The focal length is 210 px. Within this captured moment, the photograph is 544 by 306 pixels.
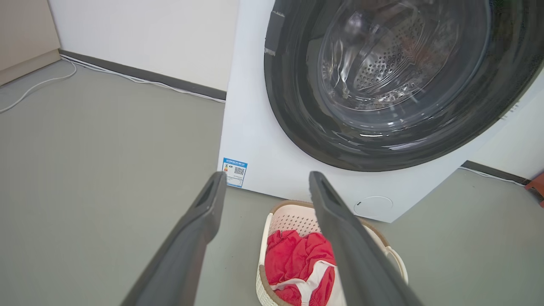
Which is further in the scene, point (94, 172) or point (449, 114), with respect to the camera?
point (94, 172)

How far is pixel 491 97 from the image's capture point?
1.248ft

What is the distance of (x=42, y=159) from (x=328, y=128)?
829mm

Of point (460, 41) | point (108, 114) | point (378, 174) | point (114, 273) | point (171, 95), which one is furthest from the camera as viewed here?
point (171, 95)

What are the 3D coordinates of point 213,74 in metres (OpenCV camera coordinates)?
(-0.286, -0.364, 1.043)

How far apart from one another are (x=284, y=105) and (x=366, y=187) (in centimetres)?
35.9

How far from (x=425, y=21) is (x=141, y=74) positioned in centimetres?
119.4

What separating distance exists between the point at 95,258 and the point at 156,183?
0.233 metres

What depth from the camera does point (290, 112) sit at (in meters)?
0.443

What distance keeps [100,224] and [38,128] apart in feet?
1.561

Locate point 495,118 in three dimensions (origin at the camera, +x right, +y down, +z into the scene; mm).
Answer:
(462, -57, 399)

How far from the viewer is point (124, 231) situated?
508 mm

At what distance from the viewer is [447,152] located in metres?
0.462

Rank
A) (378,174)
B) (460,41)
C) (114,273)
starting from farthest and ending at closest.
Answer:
(378,174), (114,273), (460,41)

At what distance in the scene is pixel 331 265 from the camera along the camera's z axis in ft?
1.466

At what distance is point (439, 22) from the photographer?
1.159ft

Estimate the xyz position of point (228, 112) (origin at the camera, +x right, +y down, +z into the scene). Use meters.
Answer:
(-0.096, -0.079, 0.482)

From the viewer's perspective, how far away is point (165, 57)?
3.352ft

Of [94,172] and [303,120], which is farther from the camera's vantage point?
[94,172]

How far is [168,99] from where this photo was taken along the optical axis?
96.6 cm

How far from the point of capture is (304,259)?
1.603 feet

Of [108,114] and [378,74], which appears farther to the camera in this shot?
[108,114]

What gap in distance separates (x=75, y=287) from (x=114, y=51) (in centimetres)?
106.4
